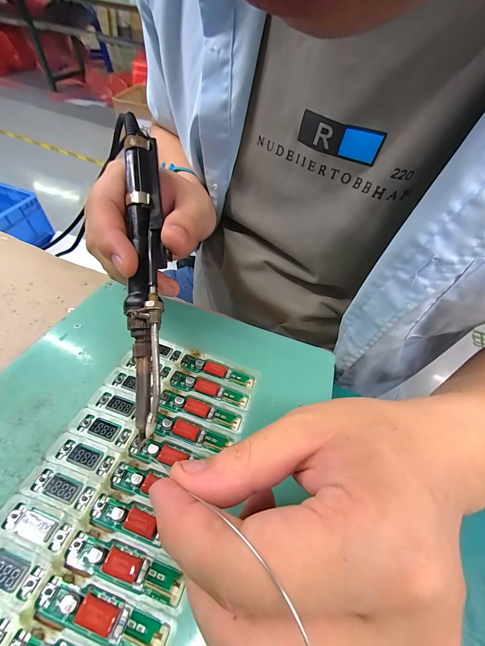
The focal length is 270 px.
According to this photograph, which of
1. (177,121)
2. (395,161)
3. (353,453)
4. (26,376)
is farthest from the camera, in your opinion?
(177,121)

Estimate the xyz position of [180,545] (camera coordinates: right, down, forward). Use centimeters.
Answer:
(-1.9, 6.9, 8.5)

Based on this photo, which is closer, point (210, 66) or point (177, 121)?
point (210, 66)

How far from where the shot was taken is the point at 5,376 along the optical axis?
18.0cm

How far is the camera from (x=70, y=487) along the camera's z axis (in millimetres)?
144

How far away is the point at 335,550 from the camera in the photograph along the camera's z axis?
0.07 meters

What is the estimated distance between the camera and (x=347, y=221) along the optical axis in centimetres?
19.8

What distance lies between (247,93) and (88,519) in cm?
28.3

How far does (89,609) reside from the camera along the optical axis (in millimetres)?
116

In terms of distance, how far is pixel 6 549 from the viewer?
12.6cm

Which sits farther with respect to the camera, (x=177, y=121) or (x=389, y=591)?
(x=177, y=121)

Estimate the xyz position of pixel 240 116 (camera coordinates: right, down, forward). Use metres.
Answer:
(-0.001, -0.156, 0.207)

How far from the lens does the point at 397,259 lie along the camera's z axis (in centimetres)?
17.4

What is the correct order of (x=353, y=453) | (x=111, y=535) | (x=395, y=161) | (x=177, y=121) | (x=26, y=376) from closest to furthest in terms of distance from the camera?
(x=353, y=453) → (x=111, y=535) → (x=395, y=161) → (x=26, y=376) → (x=177, y=121)

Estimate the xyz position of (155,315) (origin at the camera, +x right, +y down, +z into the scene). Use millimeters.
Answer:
(-49, -5, 156)

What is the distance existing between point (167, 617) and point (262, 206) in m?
0.27

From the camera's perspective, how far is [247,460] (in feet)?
0.37

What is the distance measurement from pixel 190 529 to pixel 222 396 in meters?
0.11

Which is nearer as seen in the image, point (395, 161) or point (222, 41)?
point (395, 161)

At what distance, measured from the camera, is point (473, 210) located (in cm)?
14.1

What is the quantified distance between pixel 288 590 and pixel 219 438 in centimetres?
11.1

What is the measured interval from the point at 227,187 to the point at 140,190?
0.353 feet

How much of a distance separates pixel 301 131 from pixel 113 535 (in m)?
0.26
